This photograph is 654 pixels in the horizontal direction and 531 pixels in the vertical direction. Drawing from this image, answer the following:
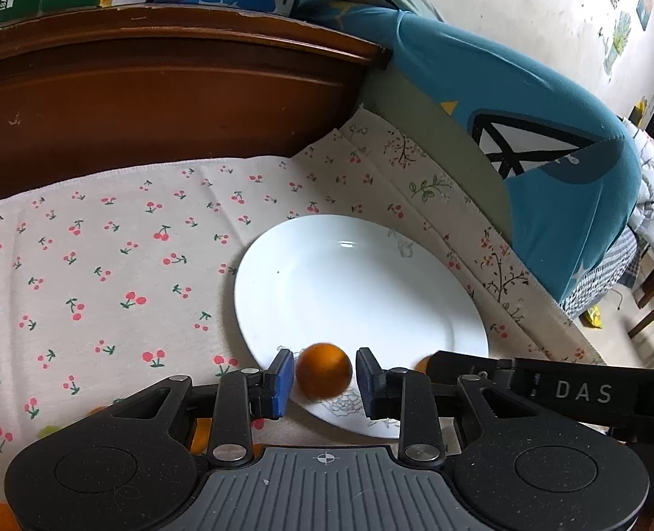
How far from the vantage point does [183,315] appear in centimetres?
19.5

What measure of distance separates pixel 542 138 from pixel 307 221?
212 mm

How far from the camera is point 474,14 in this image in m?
0.678

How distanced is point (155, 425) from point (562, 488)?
0.089 meters

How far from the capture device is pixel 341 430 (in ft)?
0.572

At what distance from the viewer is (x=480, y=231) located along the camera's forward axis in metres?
0.266

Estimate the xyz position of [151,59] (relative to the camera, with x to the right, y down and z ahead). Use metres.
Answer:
(-0.158, -0.188, 0.224)

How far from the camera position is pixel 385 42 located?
31.6 centimetres

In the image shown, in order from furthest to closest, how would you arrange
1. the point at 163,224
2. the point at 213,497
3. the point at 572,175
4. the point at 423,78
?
the point at 423,78
the point at 163,224
the point at 572,175
the point at 213,497

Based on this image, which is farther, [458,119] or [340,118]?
[340,118]

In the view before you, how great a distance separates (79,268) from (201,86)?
204 millimetres

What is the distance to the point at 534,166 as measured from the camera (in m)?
0.214

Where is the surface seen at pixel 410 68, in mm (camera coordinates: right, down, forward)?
(88, -211, 297)

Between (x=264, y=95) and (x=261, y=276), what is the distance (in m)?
0.206

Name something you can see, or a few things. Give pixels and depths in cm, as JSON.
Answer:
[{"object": "white plate", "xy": [362, 290], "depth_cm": 25.9}, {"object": "blurred orange", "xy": [324, 372], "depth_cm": 14.2}, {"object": "dark wooden cabinet", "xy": [150, 97], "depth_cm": 25.2}]

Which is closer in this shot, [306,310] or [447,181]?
[306,310]

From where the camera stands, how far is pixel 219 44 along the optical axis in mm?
245

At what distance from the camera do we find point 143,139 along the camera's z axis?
280 millimetres
